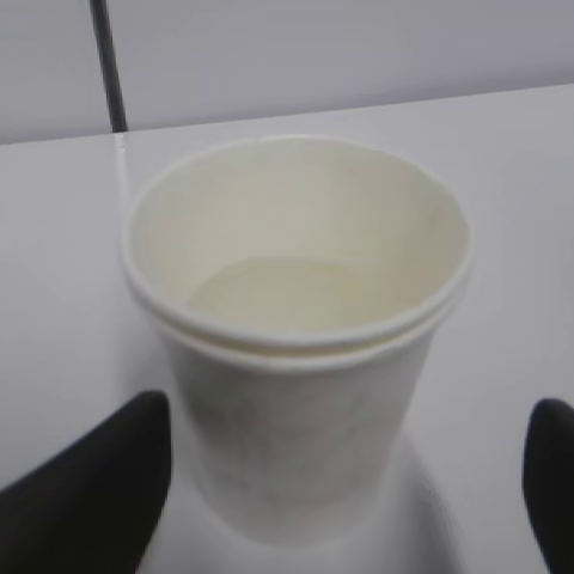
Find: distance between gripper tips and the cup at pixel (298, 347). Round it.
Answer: 4 cm
